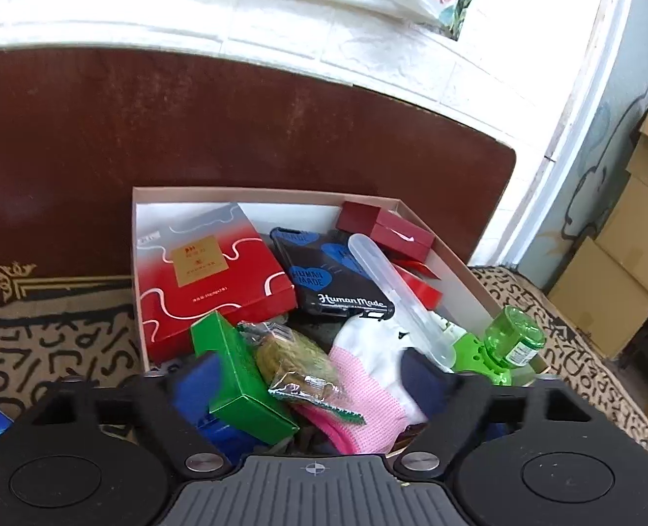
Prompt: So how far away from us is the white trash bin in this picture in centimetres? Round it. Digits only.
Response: Not in view

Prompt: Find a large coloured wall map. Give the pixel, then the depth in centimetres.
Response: Large coloured wall map not visible

